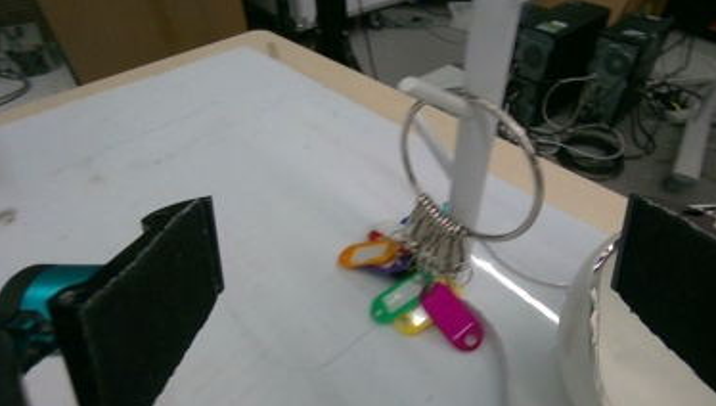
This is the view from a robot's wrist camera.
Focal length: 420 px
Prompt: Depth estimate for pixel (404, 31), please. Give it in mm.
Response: Approximately 2383 millimetres.

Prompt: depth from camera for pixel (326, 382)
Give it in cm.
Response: Approximately 23.9 centimetres.

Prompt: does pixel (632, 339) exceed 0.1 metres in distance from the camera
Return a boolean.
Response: True

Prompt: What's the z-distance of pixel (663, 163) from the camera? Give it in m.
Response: Approximately 1.478 metres.

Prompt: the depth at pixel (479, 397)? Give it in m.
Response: Approximately 0.225 metres.

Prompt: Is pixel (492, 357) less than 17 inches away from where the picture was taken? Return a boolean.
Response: True

